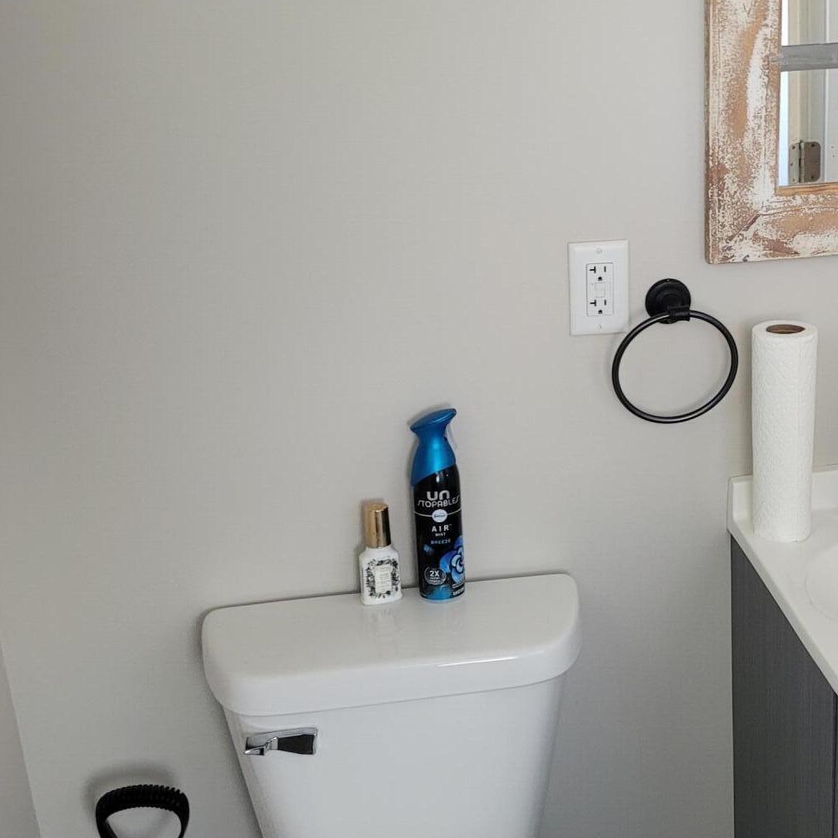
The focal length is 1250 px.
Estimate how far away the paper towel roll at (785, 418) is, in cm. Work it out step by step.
Endpoints: (785, 321), (785, 543)
Real span ≈ 27.8 cm
Apparent span = 543 − 321 = 222 px
Depth = focal length × real span ÷ apparent span = 1250 × 27.8 ÷ 222 = 156.5 cm
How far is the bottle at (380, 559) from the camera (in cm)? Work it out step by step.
Endpoints: (371, 499), (381, 605)
Real span ≈ 13.1 cm
Apparent span = √((381 − 371)² + (605 − 499)²) = 106 px
Depth = focal length × real span ÷ apparent span = 1250 × 13.1 ÷ 106 = 154.5 cm
